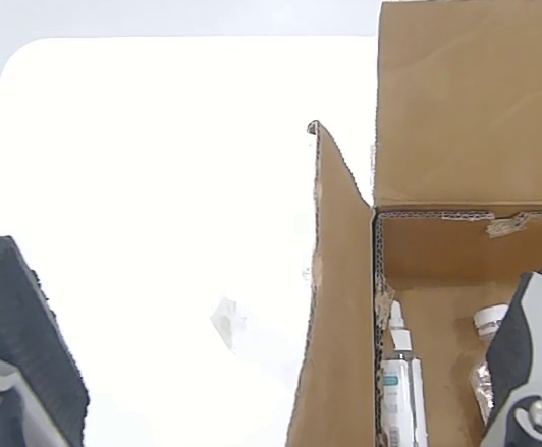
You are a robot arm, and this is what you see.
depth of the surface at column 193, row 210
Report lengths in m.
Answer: 0.514
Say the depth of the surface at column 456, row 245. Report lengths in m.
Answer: 0.368
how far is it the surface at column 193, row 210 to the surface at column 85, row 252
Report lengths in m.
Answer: 0.122
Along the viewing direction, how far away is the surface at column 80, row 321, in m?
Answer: 0.485
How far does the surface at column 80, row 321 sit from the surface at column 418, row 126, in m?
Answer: 0.372
